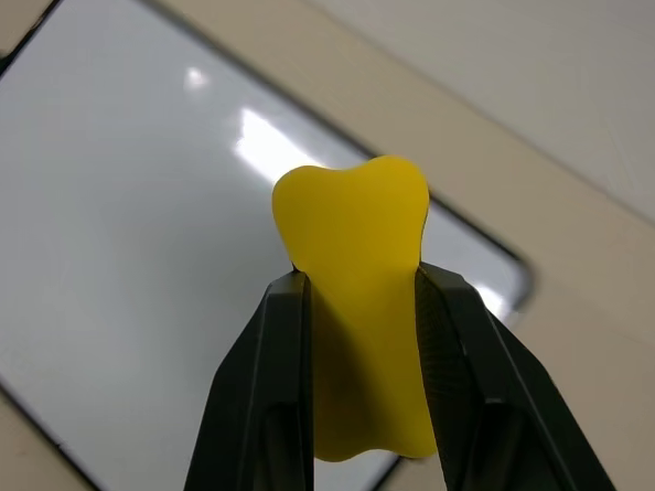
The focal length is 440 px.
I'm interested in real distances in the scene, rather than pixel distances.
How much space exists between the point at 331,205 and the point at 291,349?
0.041 m

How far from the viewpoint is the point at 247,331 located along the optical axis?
0.237 feet

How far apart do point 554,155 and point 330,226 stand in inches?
5.87

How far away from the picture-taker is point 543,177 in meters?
0.197

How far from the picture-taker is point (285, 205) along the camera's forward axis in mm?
101

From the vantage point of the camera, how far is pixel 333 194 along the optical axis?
0.101 meters

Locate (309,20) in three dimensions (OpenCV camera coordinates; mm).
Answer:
(-9, -113, 215)

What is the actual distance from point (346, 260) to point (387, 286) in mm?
11

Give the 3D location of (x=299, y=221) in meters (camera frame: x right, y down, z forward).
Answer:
(-0.006, -0.006, 0.099)

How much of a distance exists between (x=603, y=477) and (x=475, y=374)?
0.063 ft

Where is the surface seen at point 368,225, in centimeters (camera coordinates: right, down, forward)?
(0.9, -0.4, 9.9)

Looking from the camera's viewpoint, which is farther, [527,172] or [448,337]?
[527,172]

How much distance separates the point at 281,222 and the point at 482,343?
51 millimetres

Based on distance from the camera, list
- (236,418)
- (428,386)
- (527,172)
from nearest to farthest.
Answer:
1. (236,418)
2. (428,386)
3. (527,172)

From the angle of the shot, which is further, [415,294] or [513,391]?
[415,294]

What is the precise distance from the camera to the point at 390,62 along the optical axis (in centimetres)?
21.3

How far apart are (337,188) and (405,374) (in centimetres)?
4.4

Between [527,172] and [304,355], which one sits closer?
[304,355]

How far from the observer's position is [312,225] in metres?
0.099

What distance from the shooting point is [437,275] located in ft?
0.291

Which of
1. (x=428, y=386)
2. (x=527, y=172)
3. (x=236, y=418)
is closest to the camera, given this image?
(x=236, y=418)

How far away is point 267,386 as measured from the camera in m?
0.063

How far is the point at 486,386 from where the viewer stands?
63 millimetres
